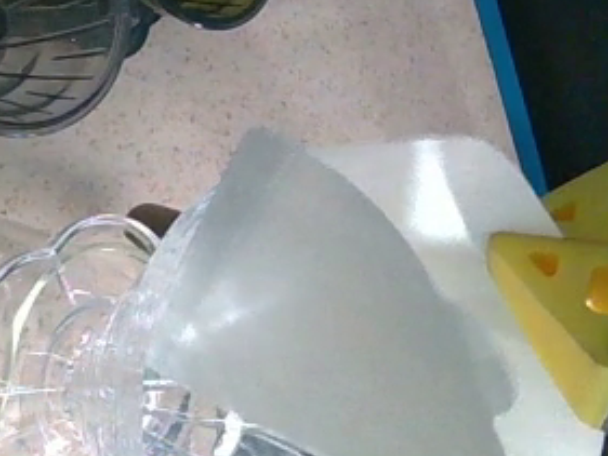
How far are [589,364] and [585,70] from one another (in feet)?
2.11

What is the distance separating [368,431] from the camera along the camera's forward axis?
0.16 meters

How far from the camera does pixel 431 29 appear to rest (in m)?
0.66

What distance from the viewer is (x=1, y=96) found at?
289 mm

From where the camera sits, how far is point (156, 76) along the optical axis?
42.4 centimetres

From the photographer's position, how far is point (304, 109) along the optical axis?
1.702 feet

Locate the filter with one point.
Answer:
(338, 323)

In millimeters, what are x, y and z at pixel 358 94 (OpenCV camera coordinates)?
(35, -90, 566)

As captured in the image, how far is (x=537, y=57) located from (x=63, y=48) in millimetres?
562

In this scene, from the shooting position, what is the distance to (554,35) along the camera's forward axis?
2.488 feet

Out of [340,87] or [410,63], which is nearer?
[340,87]

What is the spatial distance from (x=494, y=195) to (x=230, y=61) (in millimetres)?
316

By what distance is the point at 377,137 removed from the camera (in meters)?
0.58

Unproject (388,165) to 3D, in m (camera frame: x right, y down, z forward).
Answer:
(0.016, -0.013, 0.168)

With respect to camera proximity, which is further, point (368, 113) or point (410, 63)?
point (410, 63)

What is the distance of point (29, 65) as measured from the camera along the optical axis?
0.30 meters
